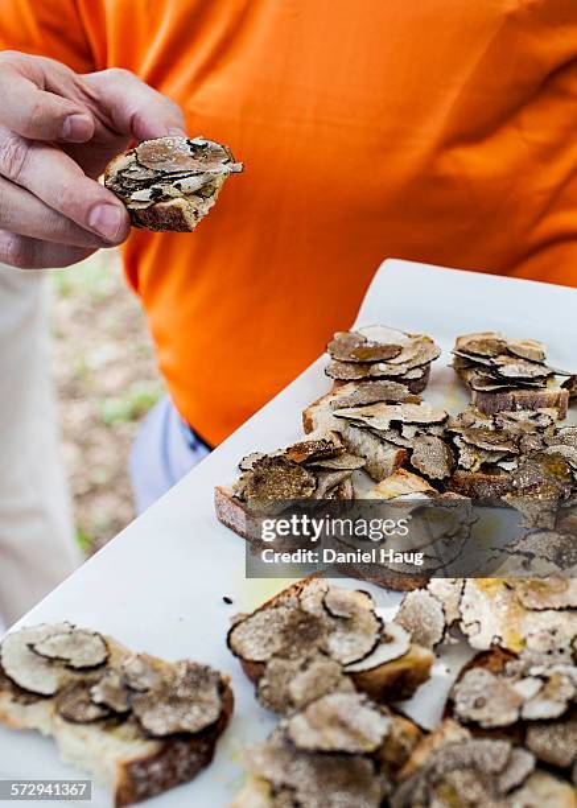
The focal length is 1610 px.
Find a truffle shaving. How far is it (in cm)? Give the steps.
Position in the image: (339, 725)
Edges: (287, 726), (390, 722)
Apparent span = √((390 - 287)² + (726 - 722)²) = 103 px
Real span ≈ 3.8 cm
Depth = focal length · real span / apparent span = 1610 · 3.8 / 103 = 59.4 cm
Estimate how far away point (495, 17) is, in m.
0.86
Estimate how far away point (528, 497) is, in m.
0.74
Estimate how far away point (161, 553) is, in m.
0.72
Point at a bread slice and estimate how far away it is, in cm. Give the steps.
Position in the image: (362, 673)
Edges: (240, 615), (428, 676)
Apparent span = √((428 - 240)² + (676 - 615)²) = 198 px
Real span ≈ 7.8 cm
Depth = focal length · real span / apparent span = 1610 · 7.8 / 198 = 63.4 cm
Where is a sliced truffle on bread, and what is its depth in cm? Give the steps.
Position in the image: (326, 648)
Edges: (229, 635), (432, 659)
Apparent span = √((432 - 229)² + (659 - 635)²) = 204 px
Real span ≈ 8.1 cm
Depth = focal length · real span / apparent span = 1610 · 8.1 / 204 = 63.9 cm
